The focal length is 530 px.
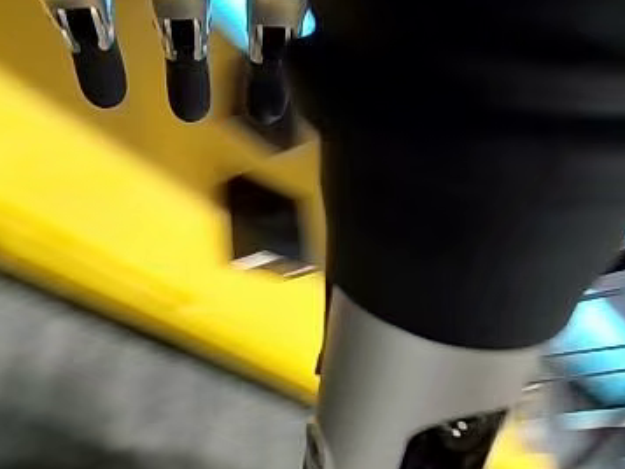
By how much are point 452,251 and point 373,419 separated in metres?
0.039

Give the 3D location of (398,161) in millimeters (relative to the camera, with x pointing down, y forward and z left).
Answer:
(-9, 67, -10)

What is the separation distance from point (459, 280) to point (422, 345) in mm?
13

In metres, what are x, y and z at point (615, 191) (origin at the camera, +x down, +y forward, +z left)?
(-0.005, 0.066, -0.035)

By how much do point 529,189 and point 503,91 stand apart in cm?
1.2

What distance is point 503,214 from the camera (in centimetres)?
6.7

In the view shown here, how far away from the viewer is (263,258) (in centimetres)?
52.2

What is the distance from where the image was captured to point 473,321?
3.09 inches

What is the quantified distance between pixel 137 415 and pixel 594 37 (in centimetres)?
62.1

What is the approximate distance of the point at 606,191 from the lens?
6.6 cm

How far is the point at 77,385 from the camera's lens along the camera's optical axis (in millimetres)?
542

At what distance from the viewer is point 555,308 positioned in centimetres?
8.0

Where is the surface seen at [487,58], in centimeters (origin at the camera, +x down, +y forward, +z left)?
(-1.9, 6.1, -1.9)

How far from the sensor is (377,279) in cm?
7.8

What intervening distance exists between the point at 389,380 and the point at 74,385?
543 mm

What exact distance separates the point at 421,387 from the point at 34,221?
34.2 centimetres

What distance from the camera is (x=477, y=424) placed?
9.5 centimetres

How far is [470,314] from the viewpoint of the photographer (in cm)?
7.7
